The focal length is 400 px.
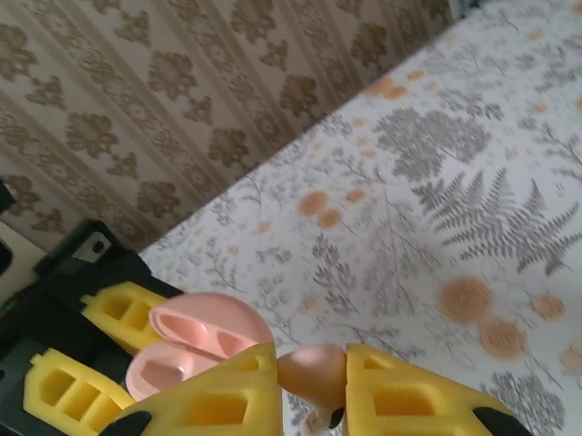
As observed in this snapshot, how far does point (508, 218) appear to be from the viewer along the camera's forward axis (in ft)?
1.076

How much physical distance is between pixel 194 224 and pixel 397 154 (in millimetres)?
301

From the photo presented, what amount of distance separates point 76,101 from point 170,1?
0.600 ft

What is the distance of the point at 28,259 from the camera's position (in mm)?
173

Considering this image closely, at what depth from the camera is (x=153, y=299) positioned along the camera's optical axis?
0.523 feet

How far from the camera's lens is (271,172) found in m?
0.562

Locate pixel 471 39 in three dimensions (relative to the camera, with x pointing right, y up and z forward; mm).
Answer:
(248, 245, 527)

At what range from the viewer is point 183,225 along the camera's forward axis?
1.932 feet

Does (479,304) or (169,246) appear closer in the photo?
(479,304)

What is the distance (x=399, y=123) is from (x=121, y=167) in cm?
40.9

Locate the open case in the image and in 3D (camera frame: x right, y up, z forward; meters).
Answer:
(196,343), at (-0.032, -0.043, 0.137)

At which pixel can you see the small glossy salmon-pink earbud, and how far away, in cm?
(312, 370), 8.2 cm

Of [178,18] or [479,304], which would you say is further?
[178,18]

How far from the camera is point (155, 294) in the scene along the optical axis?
162 mm

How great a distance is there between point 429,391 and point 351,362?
17 millimetres

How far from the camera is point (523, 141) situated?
0.372 m

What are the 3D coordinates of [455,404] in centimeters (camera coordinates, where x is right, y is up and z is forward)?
(2.7, -3.0, 6.3)

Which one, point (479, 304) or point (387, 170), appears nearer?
point (479, 304)

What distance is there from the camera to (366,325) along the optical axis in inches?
13.09
